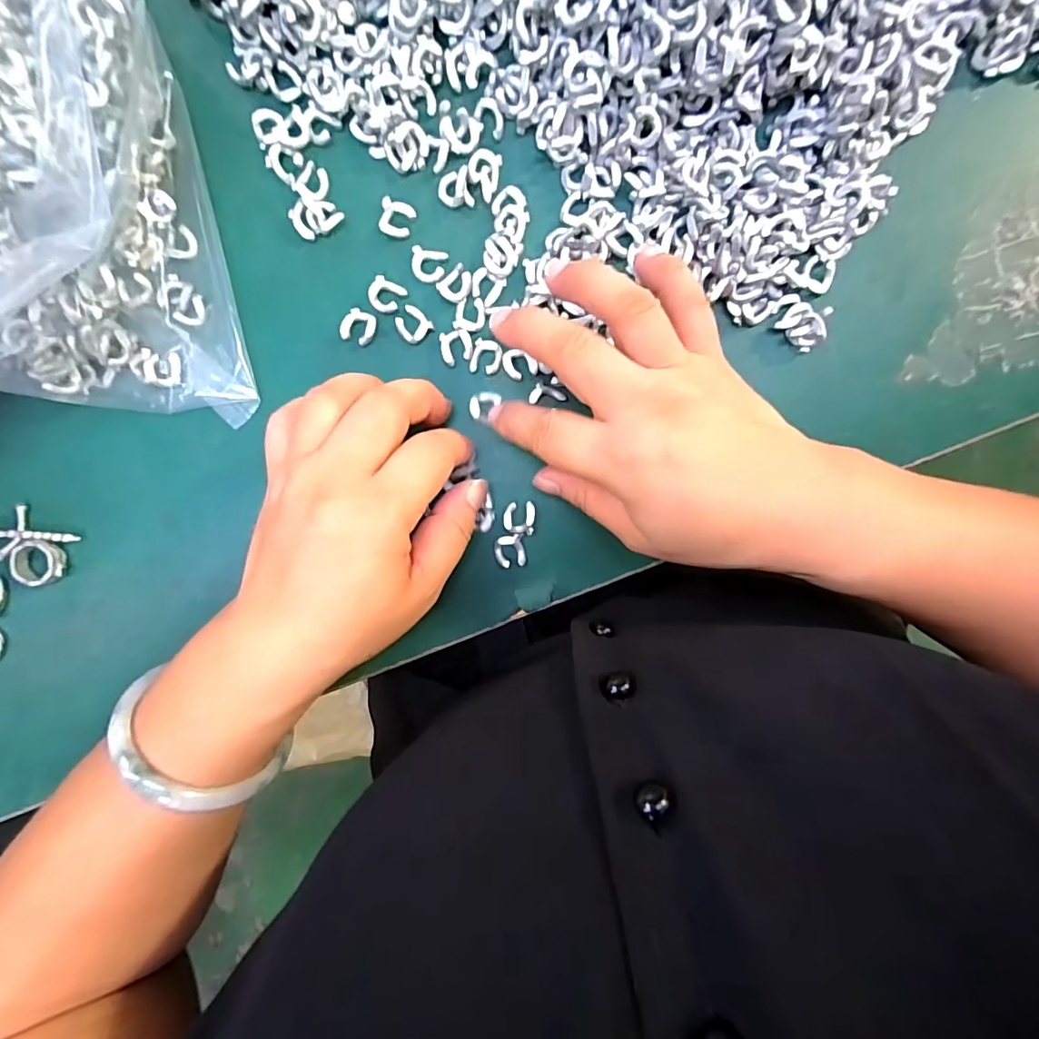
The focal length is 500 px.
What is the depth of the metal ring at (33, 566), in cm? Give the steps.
Edge pixels: (7, 562), (68, 562)
Real size ≈ 2.9 cm
Size in pixels = 68 - 7 = 61 px
Depth = focal length * real size / size in pixels = 500 * 2.9 / 61 = 23.8 cm
